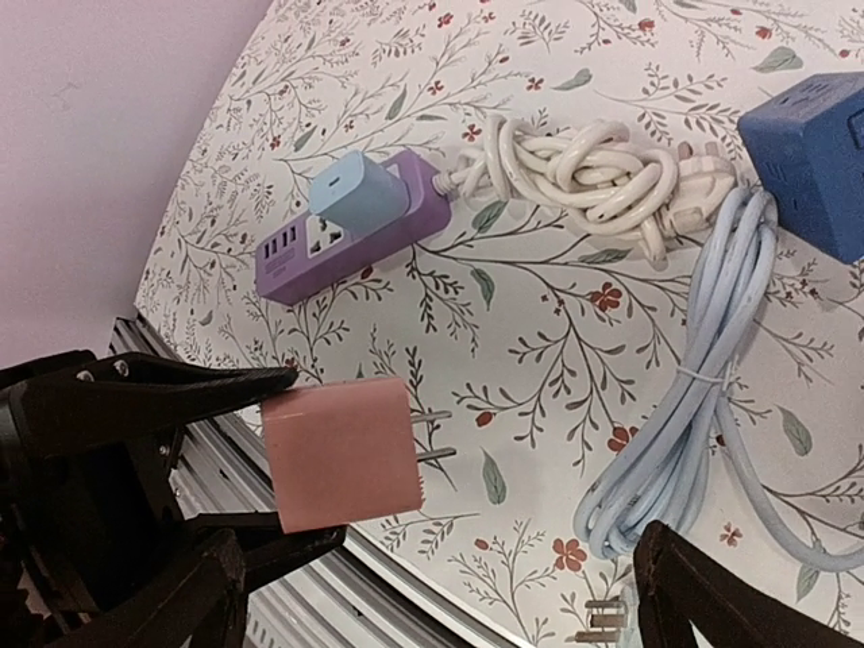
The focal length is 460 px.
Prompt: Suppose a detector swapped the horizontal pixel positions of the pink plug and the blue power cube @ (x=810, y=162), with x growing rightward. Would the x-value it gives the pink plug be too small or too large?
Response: too large

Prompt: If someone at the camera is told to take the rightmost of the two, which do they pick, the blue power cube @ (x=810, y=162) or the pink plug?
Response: the blue power cube

